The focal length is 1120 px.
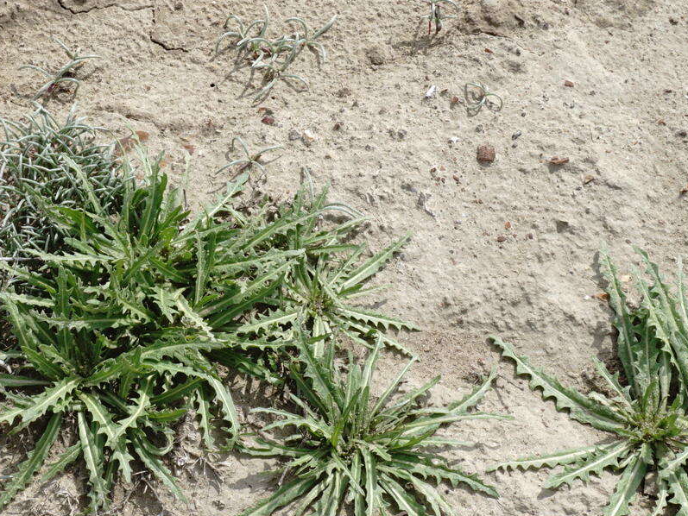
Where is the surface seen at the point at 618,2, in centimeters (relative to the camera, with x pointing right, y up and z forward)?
(74, 70, 335)

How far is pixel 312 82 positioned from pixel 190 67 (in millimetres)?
333

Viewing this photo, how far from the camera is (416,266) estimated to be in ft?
9.60

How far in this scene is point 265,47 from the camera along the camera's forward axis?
122 inches

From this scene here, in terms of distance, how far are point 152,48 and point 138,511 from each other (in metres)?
1.29

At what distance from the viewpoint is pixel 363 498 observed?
2.62 meters

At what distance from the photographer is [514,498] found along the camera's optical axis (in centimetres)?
271

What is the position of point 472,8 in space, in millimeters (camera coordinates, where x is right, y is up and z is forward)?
(338, 687, 3272)

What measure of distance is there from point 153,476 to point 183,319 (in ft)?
1.23

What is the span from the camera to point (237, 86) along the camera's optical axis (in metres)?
3.07

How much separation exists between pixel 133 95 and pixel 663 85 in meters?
1.42

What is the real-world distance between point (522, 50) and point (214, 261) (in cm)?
111

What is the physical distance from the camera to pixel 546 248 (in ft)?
9.80

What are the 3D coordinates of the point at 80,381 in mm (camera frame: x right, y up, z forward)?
(-603, -284, 2513)

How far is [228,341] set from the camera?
262 centimetres

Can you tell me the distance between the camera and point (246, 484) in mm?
2600

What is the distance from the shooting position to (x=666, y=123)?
3.20m

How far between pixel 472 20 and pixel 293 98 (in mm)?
558
